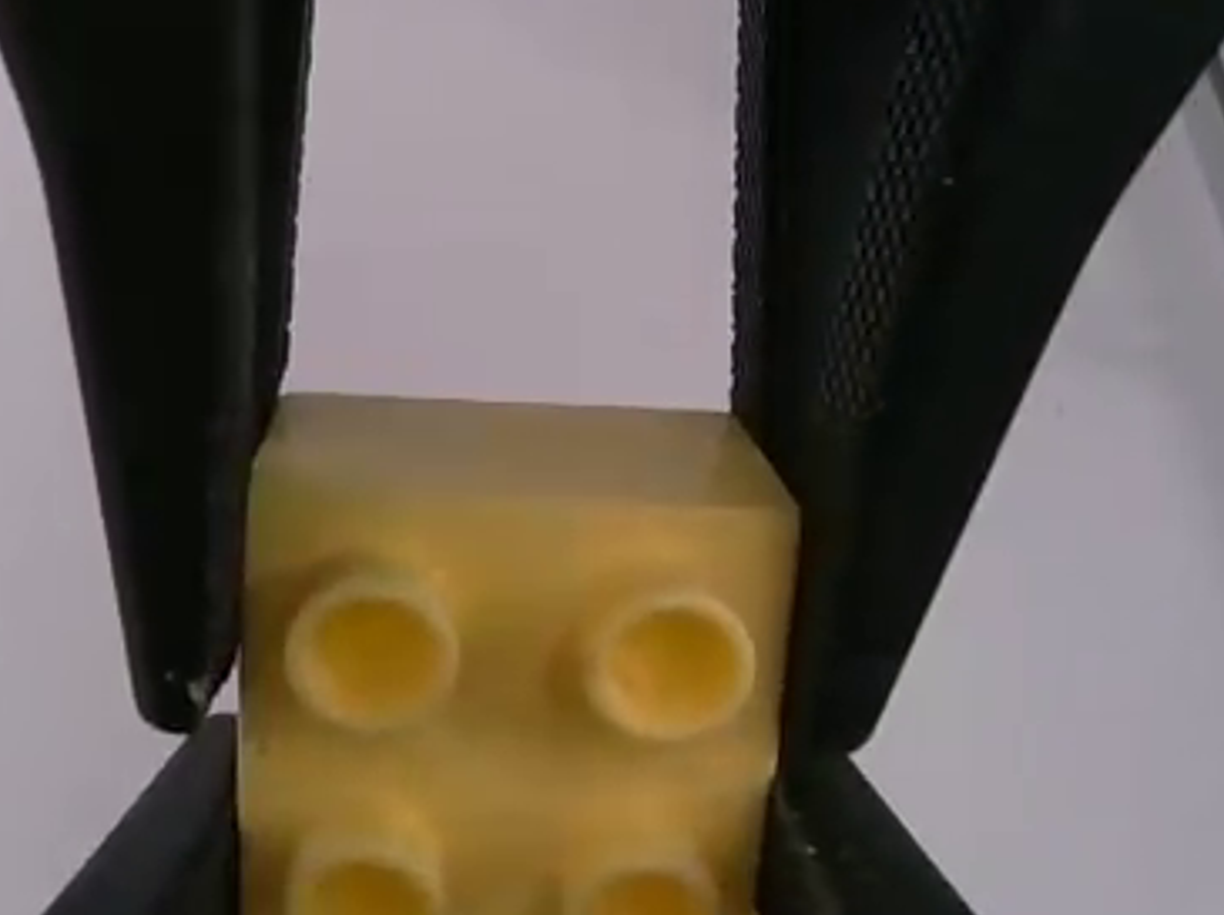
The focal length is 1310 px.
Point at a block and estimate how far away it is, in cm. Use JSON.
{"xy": [508, 648], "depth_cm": 7.5}
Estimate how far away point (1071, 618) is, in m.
0.34
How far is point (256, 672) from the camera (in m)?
0.08
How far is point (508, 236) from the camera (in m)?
0.39
